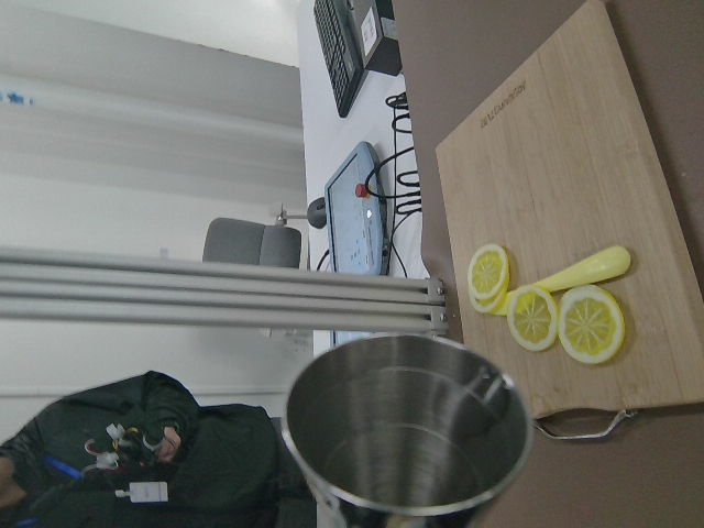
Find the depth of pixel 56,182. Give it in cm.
233

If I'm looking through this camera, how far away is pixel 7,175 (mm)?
2247

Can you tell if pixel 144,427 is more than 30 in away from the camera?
yes

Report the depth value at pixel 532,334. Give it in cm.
44

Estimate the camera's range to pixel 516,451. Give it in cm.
20

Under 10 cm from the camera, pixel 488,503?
no

